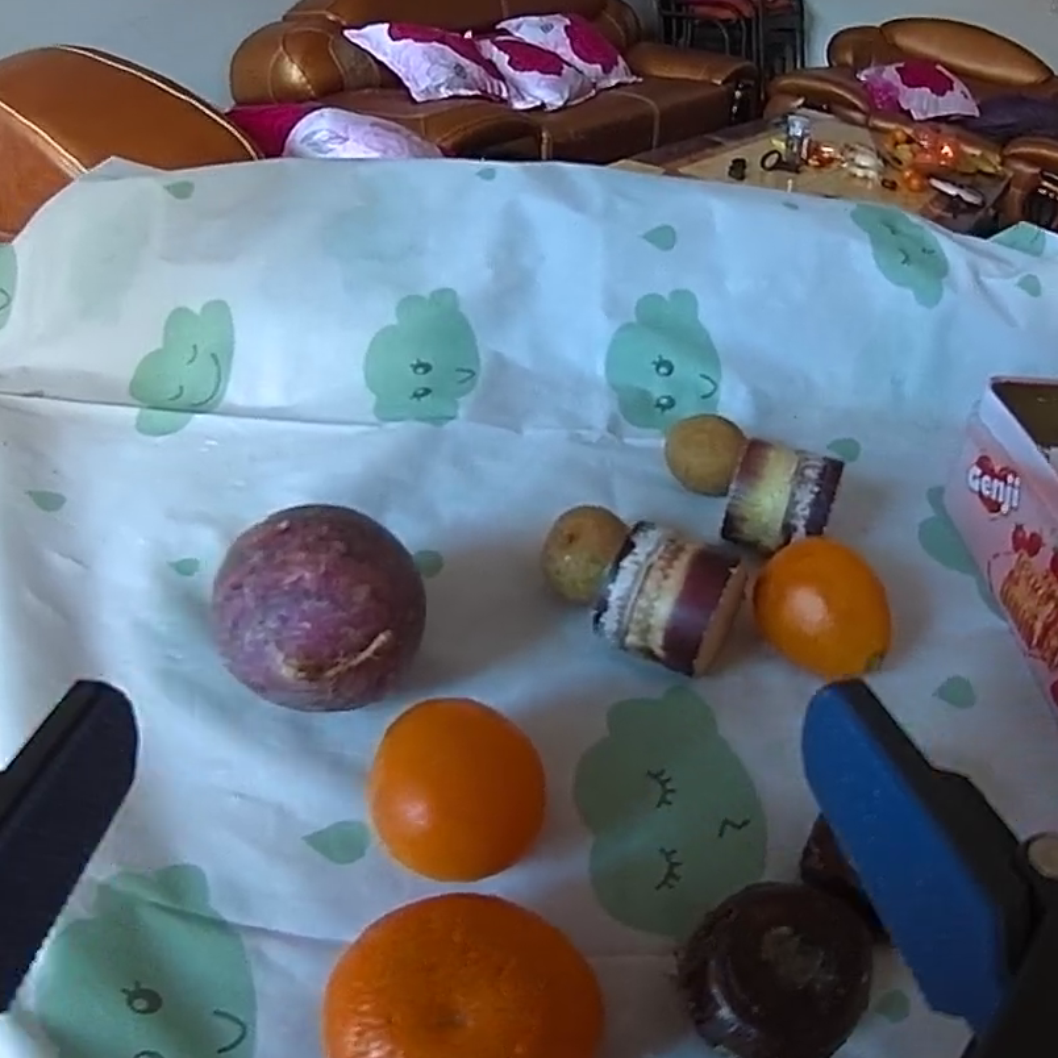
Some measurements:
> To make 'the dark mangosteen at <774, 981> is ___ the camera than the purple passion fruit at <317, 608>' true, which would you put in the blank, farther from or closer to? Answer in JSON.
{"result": "closer to"}
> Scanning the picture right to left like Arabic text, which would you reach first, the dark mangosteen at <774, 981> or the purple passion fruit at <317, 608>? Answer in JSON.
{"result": "the dark mangosteen"}
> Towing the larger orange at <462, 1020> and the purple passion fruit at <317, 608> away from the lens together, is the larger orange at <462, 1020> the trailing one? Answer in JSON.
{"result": "yes"}
